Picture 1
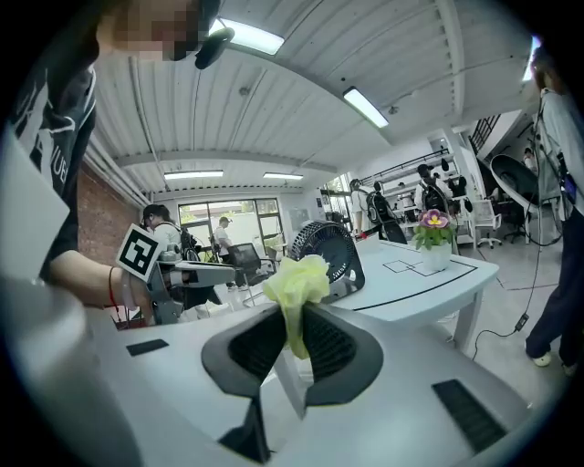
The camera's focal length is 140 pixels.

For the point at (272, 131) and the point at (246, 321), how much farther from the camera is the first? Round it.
about 205 cm
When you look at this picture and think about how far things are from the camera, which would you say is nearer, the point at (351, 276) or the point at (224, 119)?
the point at (351, 276)
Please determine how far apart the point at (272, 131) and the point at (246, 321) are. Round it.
about 285 cm
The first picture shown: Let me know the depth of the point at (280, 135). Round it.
about 228 cm
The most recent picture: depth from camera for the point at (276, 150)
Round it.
about 277 cm
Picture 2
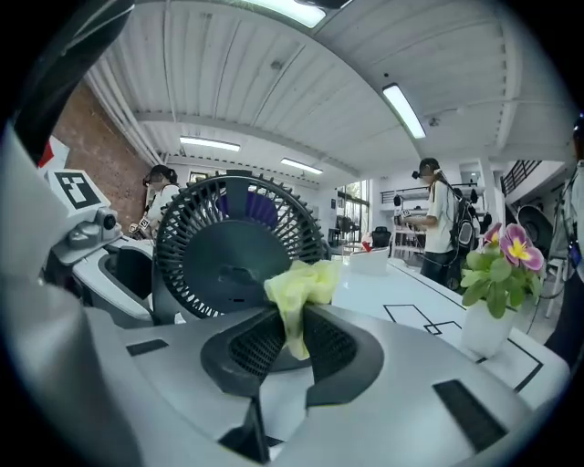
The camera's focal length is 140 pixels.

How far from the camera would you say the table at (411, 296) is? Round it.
about 24 cm
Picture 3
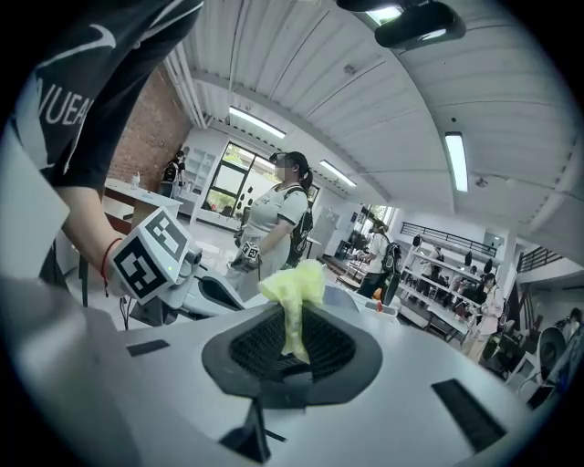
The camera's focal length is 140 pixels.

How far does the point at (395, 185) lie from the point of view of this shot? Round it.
about 284 cm
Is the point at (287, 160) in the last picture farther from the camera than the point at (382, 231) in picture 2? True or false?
false
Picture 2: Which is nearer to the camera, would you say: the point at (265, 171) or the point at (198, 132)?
the point at (198, 132)
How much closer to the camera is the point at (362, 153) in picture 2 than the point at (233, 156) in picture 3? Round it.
82 cm
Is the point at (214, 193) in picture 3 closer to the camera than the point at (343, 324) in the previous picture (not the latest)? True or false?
false
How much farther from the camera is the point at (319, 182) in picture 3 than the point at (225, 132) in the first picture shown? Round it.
260 cm
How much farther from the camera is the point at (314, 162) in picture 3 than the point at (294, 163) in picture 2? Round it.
78 cm
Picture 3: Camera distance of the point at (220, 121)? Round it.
about 289 cm
